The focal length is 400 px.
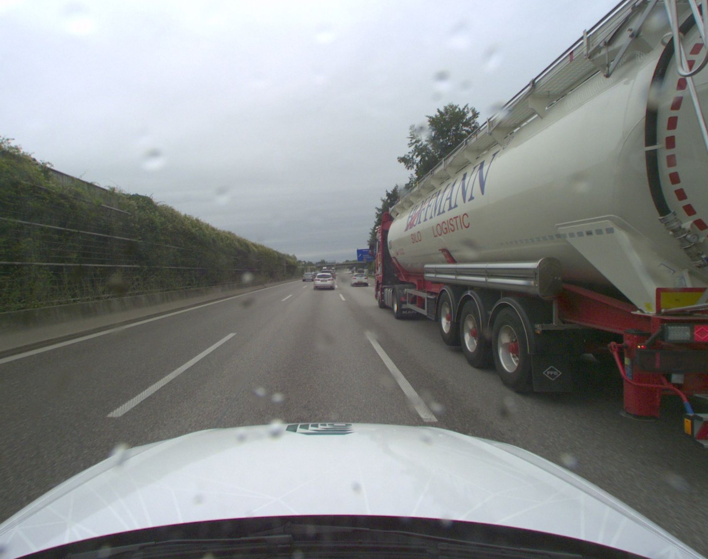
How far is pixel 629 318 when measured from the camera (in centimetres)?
411

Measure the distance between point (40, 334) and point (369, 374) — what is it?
7822mm

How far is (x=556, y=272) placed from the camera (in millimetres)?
4333

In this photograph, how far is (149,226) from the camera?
642 inches

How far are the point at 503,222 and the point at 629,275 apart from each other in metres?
1.72

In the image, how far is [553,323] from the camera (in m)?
4.36

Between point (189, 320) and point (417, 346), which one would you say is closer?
point (417, 346)

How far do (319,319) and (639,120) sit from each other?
10509 mm

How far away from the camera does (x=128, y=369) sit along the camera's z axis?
20.2 feet

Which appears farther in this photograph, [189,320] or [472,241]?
[189,320]

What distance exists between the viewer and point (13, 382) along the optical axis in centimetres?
536

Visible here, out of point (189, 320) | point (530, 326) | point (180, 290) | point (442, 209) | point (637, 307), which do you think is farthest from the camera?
point (180, 290)

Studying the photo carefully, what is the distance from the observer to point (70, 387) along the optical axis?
16.9 ft

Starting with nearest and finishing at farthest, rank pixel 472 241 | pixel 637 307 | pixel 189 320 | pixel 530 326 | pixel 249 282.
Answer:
1. pixel 637 307
2. pixel 530 326
3. pixel 472 241
4. pixel 189 320
5. pixel 249 282

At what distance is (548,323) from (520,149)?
205 centimetres

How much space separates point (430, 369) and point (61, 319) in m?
9.08

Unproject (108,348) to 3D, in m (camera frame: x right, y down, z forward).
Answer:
(-5.11, 1.43, 7.90)

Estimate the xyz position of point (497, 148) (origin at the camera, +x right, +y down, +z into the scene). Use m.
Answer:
(2.07, -1.91, 6.11)

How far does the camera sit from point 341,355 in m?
7.46

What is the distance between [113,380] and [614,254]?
6.26 m

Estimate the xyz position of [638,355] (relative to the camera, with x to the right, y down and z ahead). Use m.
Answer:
(2.68, 0.71, 4.15)

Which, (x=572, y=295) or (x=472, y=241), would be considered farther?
(x=472, y=241)

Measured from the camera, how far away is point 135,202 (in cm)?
1523
